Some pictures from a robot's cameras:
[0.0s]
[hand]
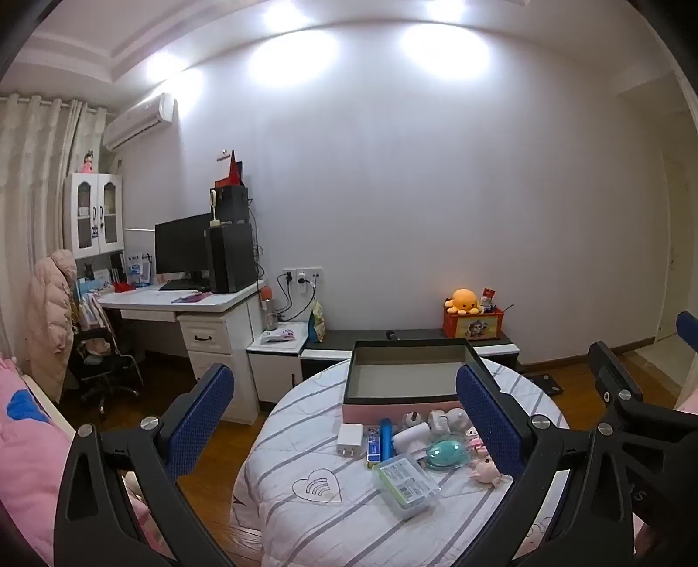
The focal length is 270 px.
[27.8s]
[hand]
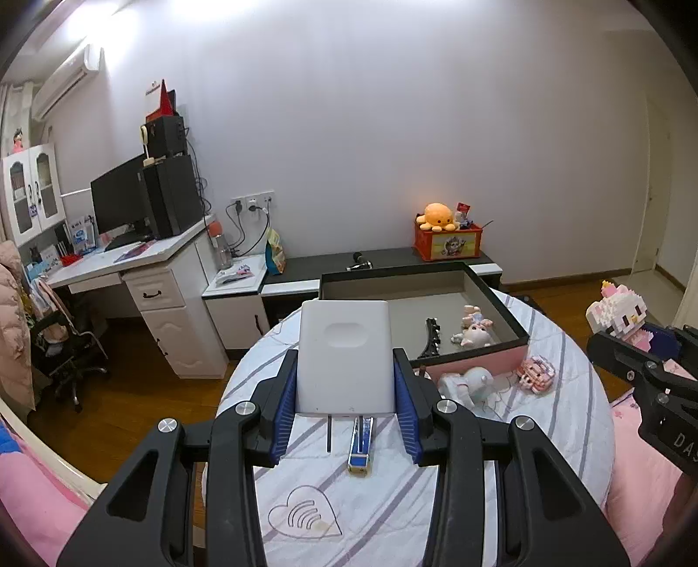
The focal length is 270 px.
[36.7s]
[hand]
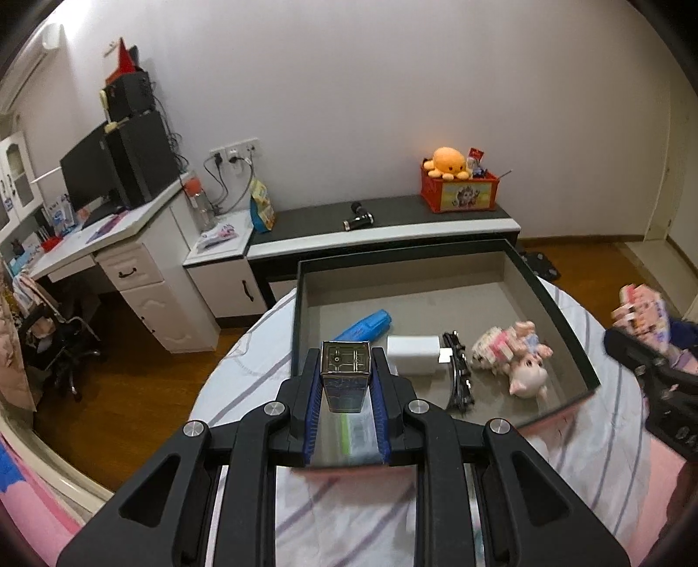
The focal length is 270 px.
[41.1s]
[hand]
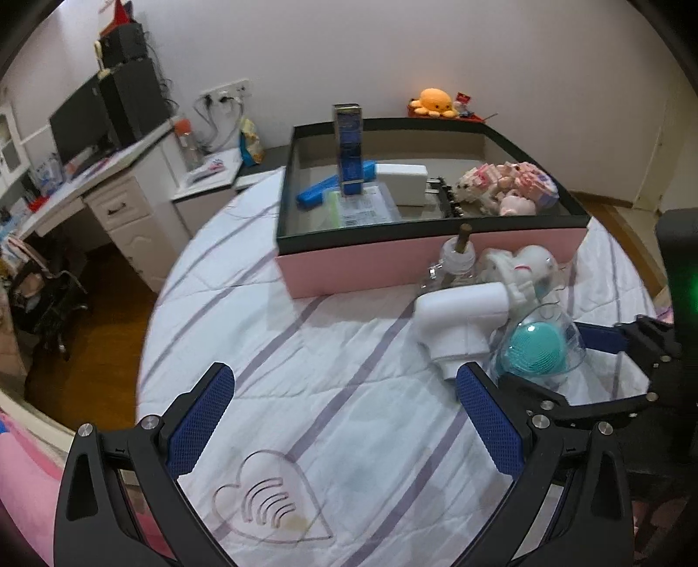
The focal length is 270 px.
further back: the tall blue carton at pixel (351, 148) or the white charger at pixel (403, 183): white charger
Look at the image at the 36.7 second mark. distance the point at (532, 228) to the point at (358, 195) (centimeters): 115.9
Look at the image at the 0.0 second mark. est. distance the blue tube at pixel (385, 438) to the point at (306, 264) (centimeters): 132.6
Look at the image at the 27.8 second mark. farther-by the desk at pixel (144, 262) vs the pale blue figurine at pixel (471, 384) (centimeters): 61.4
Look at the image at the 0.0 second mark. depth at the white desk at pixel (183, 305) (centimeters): 116.7
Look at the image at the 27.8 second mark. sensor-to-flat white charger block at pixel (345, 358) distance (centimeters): 10.4
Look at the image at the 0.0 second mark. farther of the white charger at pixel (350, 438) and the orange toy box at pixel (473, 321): orange toy box
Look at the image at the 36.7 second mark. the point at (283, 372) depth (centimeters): 27.4
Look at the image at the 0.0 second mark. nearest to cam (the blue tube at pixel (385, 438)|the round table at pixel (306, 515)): round table
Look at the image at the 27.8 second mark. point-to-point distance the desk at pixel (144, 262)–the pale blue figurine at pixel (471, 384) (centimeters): 115.3
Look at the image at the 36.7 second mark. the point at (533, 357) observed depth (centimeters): 20.3
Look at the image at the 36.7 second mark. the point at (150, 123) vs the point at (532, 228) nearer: point at (150, 123)
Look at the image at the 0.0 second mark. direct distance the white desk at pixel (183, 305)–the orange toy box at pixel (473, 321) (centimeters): 151.1
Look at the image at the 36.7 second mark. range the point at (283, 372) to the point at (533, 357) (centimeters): 25.7
